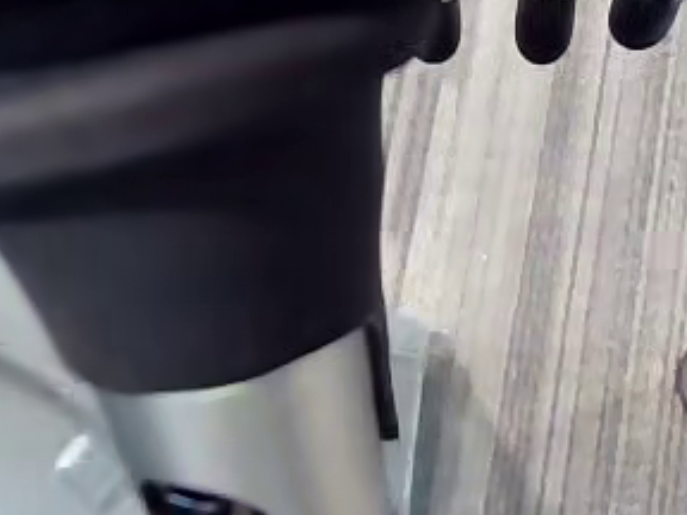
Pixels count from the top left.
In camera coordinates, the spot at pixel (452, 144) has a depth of 609 mm.
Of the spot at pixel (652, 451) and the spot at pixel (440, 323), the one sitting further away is the spot at pixel (440, 323).
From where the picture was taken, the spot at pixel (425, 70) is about 640 mm away.
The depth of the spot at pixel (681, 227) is 503 mm.
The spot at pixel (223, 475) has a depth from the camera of 65 mm.
